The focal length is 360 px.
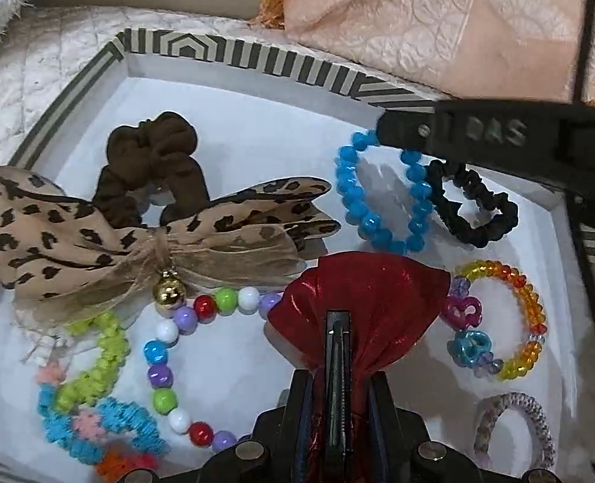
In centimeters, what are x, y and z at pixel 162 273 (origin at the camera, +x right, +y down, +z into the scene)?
(-5.2, 1.1, 13.4)

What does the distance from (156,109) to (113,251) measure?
0.107m

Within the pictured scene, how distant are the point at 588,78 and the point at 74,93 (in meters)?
0.359

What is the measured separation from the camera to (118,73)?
0.189 meters

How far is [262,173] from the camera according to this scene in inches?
7.24

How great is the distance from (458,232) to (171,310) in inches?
5.89

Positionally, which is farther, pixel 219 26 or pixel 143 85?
pixel 219 26

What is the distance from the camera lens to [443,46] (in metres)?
0.247

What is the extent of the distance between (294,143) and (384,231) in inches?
2.79

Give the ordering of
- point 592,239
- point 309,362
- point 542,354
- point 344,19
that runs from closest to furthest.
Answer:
point 309,362 → point 542,354 → point 592,239 → point 344,19

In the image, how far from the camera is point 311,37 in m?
0.270

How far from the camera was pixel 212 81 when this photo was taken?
20.5 centimetres

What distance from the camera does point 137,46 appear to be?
0.608 feet

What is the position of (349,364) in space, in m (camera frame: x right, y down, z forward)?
(0.016, 0.038, 0.106)

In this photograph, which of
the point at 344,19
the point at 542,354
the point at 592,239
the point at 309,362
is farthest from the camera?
the point at 344,19

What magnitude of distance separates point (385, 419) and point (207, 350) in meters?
0.078

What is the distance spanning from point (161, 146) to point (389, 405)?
0.135 metres

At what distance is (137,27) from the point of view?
0.176 meters

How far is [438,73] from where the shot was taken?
0.262 m

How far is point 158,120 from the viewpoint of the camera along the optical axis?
6.37 inches

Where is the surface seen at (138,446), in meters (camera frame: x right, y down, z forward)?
(-0.060, 0.071, 0.107)

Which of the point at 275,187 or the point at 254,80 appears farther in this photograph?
the point at 254,80
